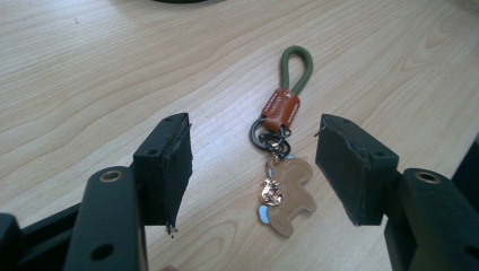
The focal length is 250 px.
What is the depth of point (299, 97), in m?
0.224
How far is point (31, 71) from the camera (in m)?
0.178
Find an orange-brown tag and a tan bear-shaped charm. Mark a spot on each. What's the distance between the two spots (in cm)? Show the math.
Orange-brown tag: pixel (280, 110), depth ≈ 19.7 cm
Tan bear-shaped charm: pixel (289, 172), depth ≈ 18.2 cm
Gap in the image plane ≈ 4.8 cm
Depth gap = 19.7 - 18.2 = 1.5 cm
Straight-line distance = √(gap in the image plane² + depth gap²) = √(4.8² + 1.5²) = 5.0 cm
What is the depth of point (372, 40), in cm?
28.9
